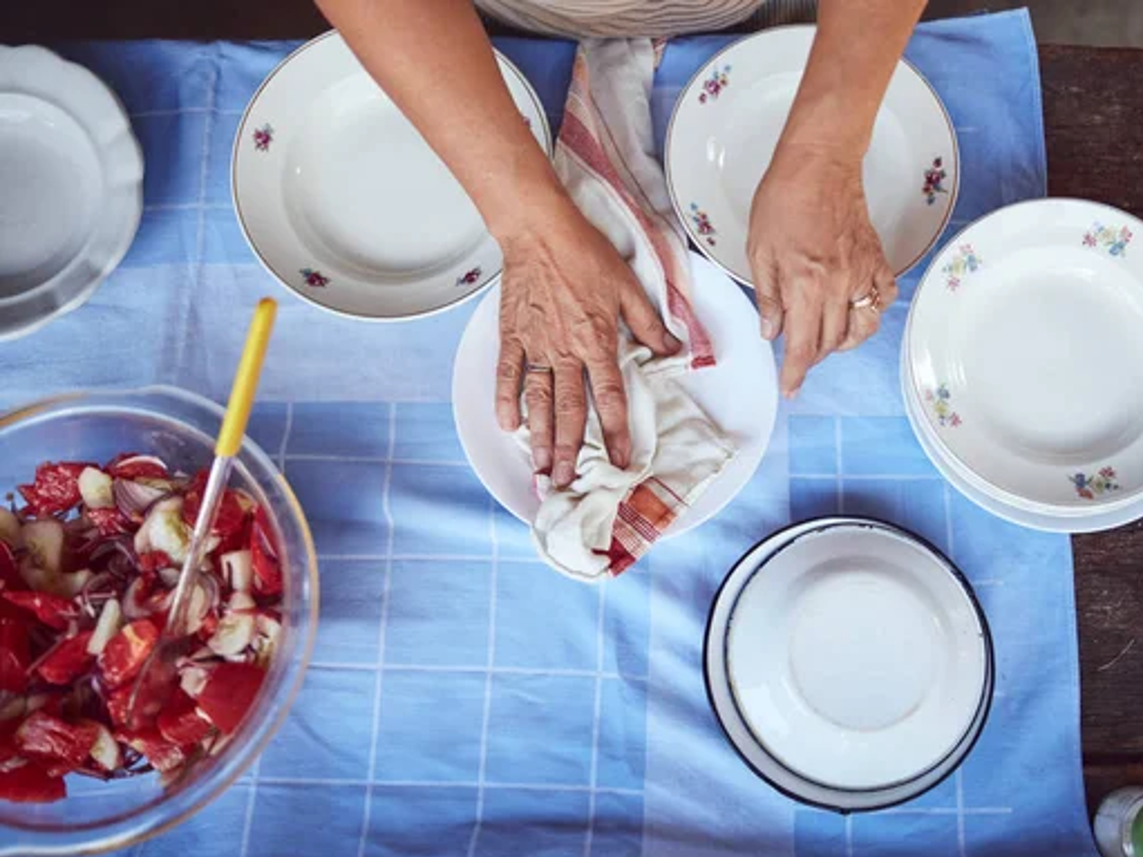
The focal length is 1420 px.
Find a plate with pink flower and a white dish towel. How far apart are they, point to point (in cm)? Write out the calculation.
Plate with pink flower: pixel (1063, 359), depth ≈ 109.9 cm
White dish towel: pixel (652, 381), depth ≈ 107.3 cm
Difference across the image ≈ 31.8 cm
Depth difference = 109.9 - 107.3 = 2.6 cm
Straight-line distance = √(difference across the image² + depth difference²) = √(31.8² + 2.6²) = 31.9 cm
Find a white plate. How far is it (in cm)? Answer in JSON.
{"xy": [710, 388], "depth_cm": 108.8}
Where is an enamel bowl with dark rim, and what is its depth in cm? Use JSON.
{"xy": [848, 663], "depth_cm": 103.7}
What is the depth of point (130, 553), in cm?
96.3
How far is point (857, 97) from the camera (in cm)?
101.8
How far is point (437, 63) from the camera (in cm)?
99.7
